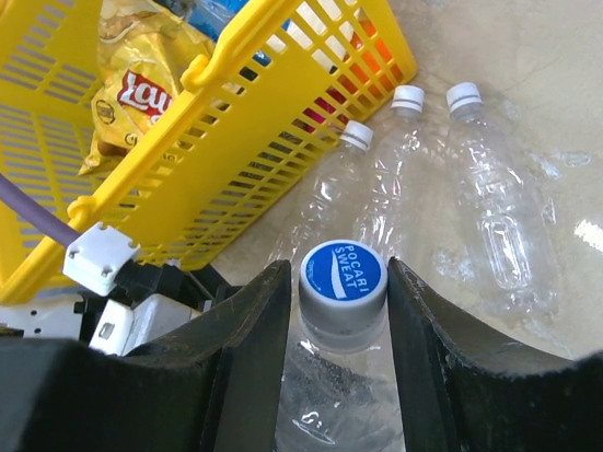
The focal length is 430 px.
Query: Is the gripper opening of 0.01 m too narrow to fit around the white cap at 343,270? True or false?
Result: True.
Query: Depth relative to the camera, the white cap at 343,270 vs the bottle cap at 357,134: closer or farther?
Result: Closer.
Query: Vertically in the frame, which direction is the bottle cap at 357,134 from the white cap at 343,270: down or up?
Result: Up.
